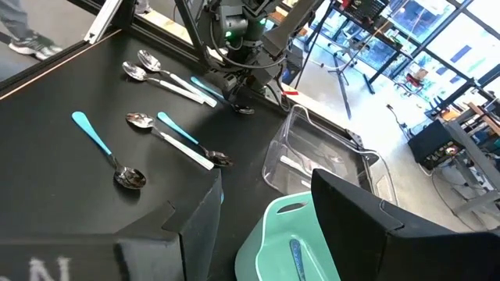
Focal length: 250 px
If this image were spun half a turn, would the gripper appear right of the teal handle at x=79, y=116? -> No
If someone blew on the teal handle from the side facing the middle of the photo, which way would it drift in the image, right or left? -> Left
